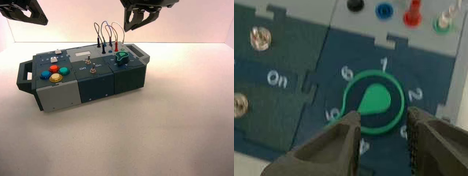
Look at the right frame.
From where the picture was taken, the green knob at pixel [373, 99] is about 22.6 cm away.
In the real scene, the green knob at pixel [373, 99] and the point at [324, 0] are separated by 9.3 cm, point to point.
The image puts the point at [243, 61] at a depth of 26.3 cm.
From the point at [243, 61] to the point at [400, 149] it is 13.6 cm.
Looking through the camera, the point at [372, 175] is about 23.8 cm away.
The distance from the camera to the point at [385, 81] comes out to 22.7 cm.
